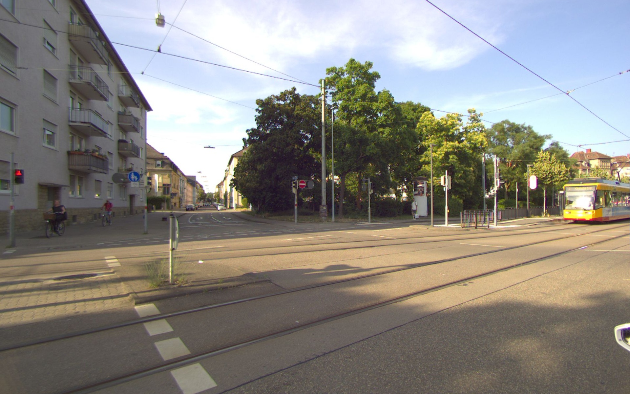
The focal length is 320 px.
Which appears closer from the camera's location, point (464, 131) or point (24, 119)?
point (24, 119)

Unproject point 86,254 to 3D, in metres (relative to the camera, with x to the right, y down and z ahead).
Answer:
(-6.67, 1.53, 9.33)

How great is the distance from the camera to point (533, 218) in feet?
76.7

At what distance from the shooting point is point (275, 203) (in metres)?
36.1

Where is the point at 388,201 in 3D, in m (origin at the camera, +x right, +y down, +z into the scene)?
(6.99, 0.15, 31.48)

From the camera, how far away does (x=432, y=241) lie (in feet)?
37.2

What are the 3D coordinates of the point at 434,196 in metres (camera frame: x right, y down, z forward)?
(13.28, -0.34, 36.68)

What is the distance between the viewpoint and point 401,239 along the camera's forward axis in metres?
12.0

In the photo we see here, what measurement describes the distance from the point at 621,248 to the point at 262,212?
97.1ft

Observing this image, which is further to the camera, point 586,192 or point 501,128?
point 501,128

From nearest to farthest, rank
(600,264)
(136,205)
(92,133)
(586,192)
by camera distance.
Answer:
(600,264)
(92,133)
(586,192)
(136,205)

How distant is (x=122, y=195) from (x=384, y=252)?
37874 millimetres

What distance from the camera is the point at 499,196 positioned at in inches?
1997

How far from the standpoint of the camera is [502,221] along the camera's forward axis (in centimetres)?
2142

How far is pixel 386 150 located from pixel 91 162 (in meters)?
21.9

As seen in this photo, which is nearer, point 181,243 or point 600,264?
point 600,264

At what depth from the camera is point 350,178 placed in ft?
157

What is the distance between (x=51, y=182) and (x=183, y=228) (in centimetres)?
798

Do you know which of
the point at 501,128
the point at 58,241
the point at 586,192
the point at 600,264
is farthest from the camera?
the point at 501,128

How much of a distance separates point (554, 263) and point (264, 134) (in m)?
27.4

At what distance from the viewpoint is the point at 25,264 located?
25.3 ft

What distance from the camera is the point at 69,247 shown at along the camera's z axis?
11254mm

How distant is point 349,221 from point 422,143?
91.4 ft
